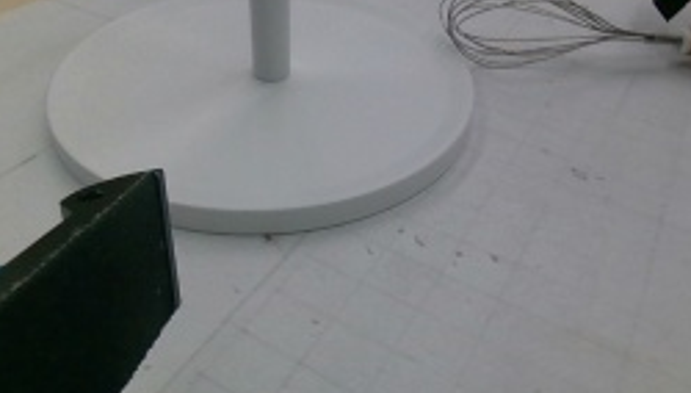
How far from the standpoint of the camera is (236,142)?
0.877ft

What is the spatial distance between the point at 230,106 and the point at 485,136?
124 mm

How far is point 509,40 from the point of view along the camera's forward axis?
0.373 meters

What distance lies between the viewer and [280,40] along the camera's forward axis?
0.959ft

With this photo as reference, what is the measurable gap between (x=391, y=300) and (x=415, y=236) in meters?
0.034

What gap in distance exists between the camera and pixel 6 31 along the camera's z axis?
0.353 m

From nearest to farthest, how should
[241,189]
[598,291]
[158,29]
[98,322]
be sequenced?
[98,322] → [598,291] → [241,189] → [158,29]

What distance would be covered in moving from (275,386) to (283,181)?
0.086 m

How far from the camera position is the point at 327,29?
35.0cm

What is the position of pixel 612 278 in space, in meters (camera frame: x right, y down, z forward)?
(0.104, 0.032, 0.227)

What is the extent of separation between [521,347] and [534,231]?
0.195ft

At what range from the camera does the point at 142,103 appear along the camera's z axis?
286 millimetres

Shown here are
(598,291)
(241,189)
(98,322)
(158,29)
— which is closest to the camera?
(98,322)

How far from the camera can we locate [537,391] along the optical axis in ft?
0.628

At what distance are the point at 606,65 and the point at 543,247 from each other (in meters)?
0.173

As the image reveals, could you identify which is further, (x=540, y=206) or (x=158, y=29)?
(x=158, y=29)

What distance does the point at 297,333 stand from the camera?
20.7 centimetres

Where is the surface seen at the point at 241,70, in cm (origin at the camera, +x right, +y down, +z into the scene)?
(-5.3, -6.5, 31.2)

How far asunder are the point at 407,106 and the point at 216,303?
0.136m

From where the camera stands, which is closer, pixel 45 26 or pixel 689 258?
pixel 689 258

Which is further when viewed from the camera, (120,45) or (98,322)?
(120,45)

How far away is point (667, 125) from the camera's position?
0.308 metres

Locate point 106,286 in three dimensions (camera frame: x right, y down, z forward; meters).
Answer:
(-0.029, 0.011, 0.077)
